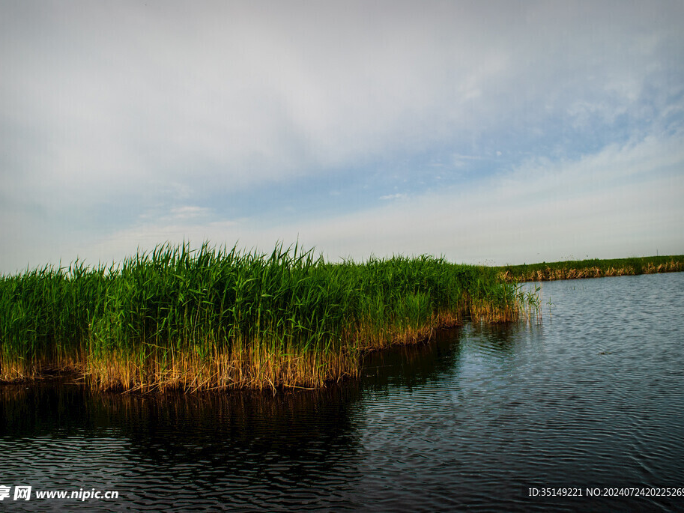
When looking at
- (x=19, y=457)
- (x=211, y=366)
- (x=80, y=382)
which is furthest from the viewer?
(x=80, y=382)

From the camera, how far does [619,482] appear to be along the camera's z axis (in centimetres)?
461

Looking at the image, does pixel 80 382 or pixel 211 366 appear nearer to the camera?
pixel 211 366

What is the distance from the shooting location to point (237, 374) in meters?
9.16

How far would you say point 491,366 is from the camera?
10113 mm

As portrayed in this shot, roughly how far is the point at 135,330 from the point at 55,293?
4431 millimetres

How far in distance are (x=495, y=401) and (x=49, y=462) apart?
23.1 feet

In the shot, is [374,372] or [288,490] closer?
[288,490]

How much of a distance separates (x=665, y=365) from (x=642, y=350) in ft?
5.54

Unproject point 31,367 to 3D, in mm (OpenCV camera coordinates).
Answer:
(-8261, 2967, 11294)

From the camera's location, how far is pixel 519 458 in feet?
17.2

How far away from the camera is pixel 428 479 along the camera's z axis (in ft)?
15.9

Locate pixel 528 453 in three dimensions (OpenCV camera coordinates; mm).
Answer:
(2384, 2522, 5381)

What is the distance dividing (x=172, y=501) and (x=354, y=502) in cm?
205

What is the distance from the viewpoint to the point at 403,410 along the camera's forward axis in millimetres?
7371

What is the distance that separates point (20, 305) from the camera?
11.1 metres

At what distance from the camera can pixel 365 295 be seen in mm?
12308

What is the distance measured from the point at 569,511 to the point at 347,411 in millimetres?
3963

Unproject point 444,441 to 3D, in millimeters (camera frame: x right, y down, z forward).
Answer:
(1434, 2588, 5885)

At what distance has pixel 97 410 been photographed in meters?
8.31

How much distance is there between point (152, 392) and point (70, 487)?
13.7ft

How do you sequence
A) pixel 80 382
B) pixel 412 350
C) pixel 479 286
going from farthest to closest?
pixel 479 286 → pixel 412 350 → pixel 80 382
